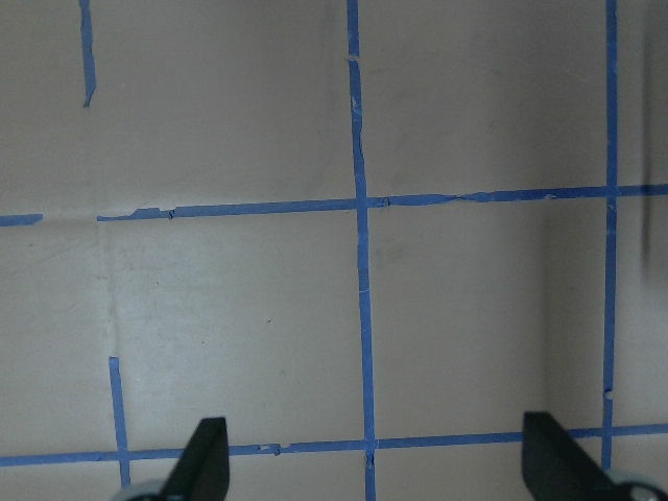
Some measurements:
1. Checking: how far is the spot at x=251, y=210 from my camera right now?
~459 mm
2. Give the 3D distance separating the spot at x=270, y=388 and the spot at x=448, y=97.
~325 mm
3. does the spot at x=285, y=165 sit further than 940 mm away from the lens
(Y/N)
N
